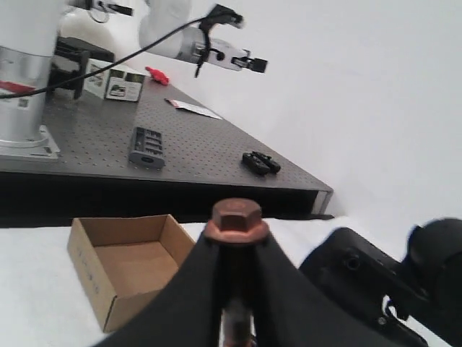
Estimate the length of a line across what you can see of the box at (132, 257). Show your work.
Physical size ≈ 15.8 cm
Edges: (79, 281), (187, 233)
Size in pixels = √((187 − 79)² + (281 − 233)²) = 118 px
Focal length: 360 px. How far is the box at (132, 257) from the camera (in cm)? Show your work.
Distance from the camera = focal length × physical size / size in pixels = 360 × 15.8 / 118 = 48.2 cm
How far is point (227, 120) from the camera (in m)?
1.42
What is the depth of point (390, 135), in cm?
90.1
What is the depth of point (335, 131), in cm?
102.9
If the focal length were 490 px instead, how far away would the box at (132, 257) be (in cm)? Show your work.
Distance from the camera = focal length × physical size / size in pixels = 490 × 15.8 / 118 = 65.6 cm
